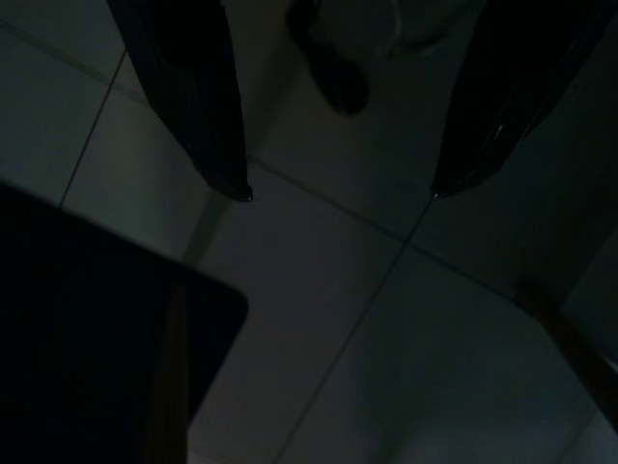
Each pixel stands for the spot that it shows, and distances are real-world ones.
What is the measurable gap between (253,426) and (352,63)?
0.760 m

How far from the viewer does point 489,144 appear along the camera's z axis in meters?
0.082

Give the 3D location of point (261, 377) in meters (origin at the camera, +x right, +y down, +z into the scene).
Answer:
(-0.101, 0.294, 0.805)

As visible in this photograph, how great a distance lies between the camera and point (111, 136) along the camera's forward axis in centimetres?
66.5

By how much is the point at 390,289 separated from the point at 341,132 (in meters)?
0.322

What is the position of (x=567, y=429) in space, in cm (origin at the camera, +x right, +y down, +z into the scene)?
(61.1, 45.4, 89.8)

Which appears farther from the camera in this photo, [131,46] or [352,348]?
[352,348]

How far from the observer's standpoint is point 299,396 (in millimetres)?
823

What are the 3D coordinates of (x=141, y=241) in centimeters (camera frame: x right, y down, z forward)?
(-31.2, 0.6, 70.9)

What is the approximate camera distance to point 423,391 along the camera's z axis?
2.746 feet

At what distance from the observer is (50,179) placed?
0.677 metres

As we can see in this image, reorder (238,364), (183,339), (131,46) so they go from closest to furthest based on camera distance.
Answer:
(131,46) → (183,339) → (238,364)

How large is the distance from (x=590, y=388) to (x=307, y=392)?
20.16 inches

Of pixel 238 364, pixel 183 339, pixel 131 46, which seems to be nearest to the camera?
pixel 131 46

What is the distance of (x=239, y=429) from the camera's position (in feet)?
2.737

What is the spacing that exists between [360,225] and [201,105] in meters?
0.671

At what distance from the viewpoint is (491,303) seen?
2.613 ft

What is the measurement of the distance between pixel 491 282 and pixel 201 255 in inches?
23.09

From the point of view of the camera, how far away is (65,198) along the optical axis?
2.240ft

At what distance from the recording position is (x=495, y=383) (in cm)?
84.5

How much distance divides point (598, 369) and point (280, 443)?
0.631 meters

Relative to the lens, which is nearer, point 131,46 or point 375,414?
point 131,46
